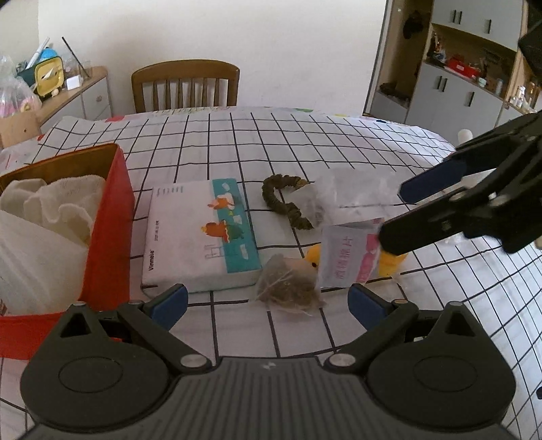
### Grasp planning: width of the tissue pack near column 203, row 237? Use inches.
About 3.2 in, judging by the image.

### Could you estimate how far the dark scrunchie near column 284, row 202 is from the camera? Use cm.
Estimated at 25.8 cm.

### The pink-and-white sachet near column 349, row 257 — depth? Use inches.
I'd say 6.7 in.

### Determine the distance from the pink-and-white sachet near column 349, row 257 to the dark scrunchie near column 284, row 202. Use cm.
That's roughly 10.6 cm.

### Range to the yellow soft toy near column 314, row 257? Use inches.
About 7.3 in from the camera.

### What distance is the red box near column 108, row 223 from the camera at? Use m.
The red box near column 108, row 223 sits about 0.149 m away.

